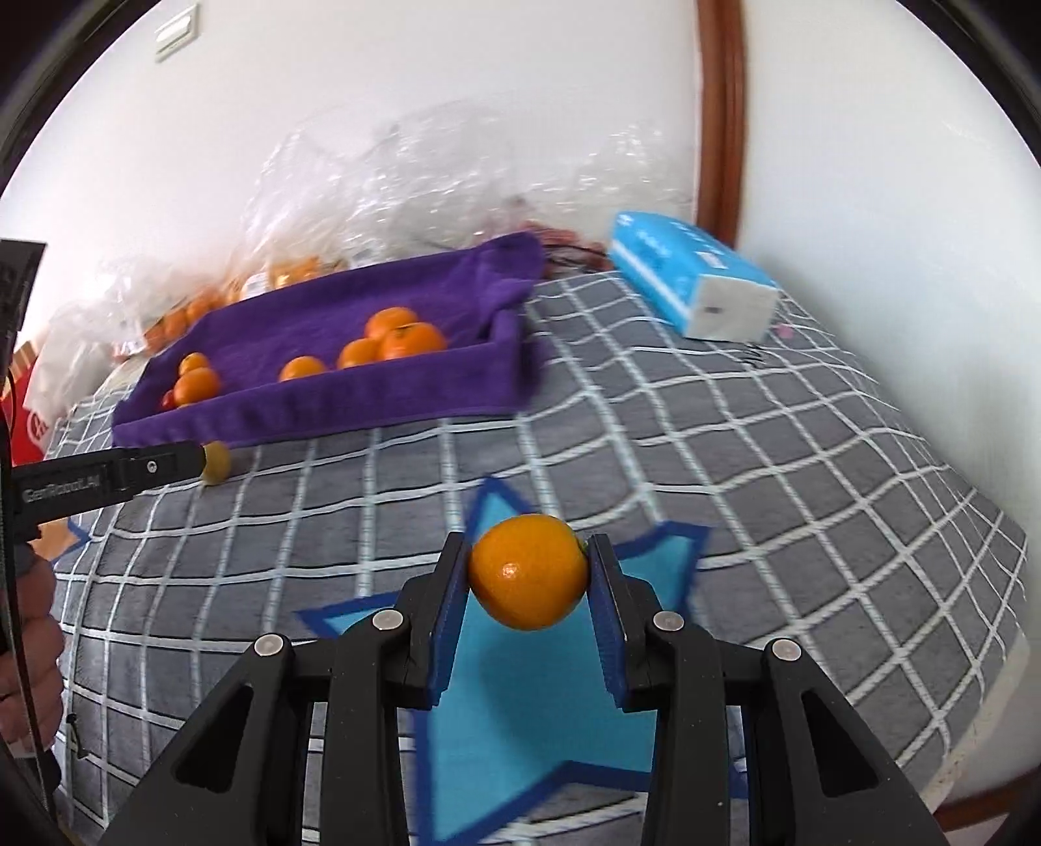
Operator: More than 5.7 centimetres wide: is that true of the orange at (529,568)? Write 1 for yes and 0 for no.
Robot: 0
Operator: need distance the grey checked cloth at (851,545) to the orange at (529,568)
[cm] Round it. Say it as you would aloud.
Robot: sixteen centimetres
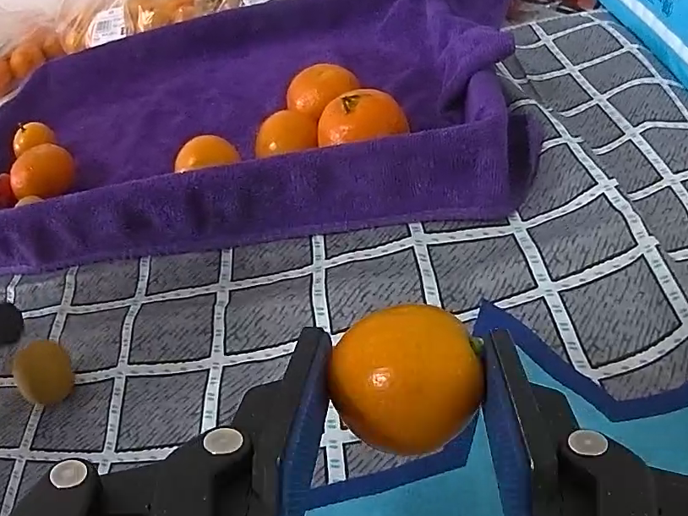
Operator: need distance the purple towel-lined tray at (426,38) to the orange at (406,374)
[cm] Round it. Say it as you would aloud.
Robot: twenty-six centimetres
